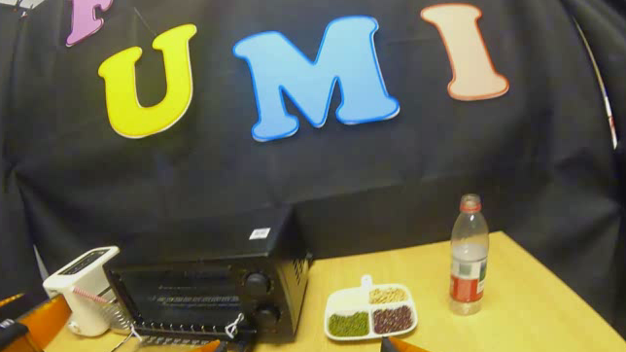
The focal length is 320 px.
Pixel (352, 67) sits 0.641 m from the camera.
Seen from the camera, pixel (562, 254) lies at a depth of 0.640 m.
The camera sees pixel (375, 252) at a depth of 0.711 m.
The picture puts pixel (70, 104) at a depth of 0.713 m.
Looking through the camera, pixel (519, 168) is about 0.639 m away.
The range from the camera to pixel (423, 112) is 0.644 m.
